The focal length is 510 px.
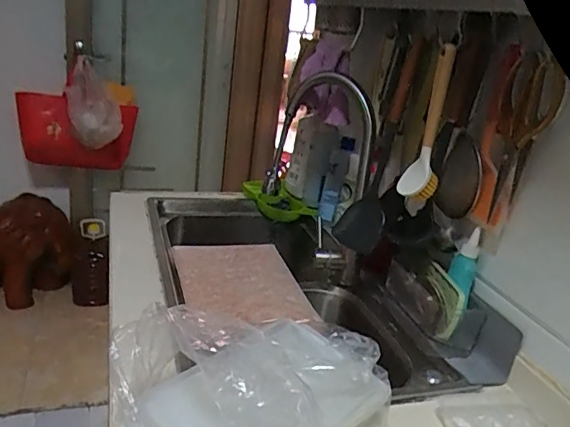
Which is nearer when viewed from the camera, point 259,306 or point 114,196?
point 259,306

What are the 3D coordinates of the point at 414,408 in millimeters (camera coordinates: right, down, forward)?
(166, 250, 651)

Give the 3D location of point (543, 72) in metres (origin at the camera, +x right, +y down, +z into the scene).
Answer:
(0.318, -0.173, 0.623)

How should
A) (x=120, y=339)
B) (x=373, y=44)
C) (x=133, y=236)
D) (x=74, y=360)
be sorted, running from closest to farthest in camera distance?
(x=120, y=339) → (x=373, y=44) → (x=133, y=236) → (x=74, y=360)

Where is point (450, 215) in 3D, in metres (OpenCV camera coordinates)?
(0.275, 0.003, 0.845)

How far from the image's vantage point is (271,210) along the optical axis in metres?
1.291

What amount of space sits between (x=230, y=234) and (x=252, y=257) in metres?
0.302

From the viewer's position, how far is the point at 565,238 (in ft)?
2.153

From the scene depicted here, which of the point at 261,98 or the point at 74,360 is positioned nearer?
the point at 74,360

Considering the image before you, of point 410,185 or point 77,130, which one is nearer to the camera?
point 410,185

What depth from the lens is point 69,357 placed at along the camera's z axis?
1.814 meters

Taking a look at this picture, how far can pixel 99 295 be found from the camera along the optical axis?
2.130 metres

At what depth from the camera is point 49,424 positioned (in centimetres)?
151.7

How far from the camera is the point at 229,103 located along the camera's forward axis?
2160 millimetres

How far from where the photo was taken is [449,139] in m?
0.753

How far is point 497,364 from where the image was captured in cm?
76.0

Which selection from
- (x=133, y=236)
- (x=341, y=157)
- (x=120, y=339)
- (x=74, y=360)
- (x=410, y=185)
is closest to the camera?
(x=120, y=339)

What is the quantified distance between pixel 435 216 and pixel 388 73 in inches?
11.06

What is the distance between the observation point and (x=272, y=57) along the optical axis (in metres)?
2.153

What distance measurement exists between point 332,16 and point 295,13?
2.931ft

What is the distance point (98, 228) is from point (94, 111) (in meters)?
0.527

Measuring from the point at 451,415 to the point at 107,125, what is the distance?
5.072 ft

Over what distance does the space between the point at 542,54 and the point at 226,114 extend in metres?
1.674
